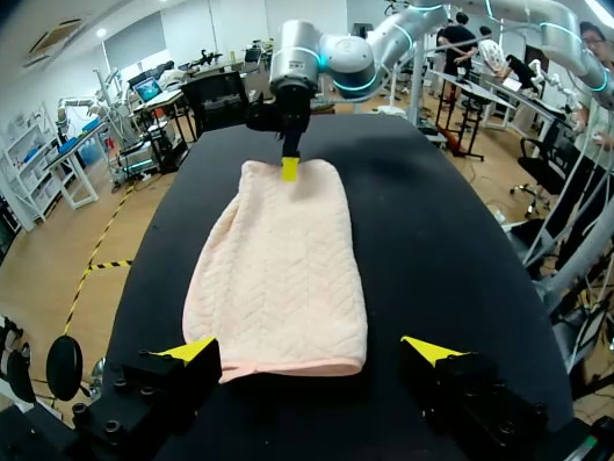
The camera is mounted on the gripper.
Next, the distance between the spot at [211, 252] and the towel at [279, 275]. 0.124 m
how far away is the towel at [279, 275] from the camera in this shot 0.297 m
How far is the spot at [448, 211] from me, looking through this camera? 0.395 m
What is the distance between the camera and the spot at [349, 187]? 0.449 m
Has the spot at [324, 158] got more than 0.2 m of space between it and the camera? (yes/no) yes
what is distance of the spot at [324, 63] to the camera 0.403 m
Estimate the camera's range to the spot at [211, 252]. 0.351 m
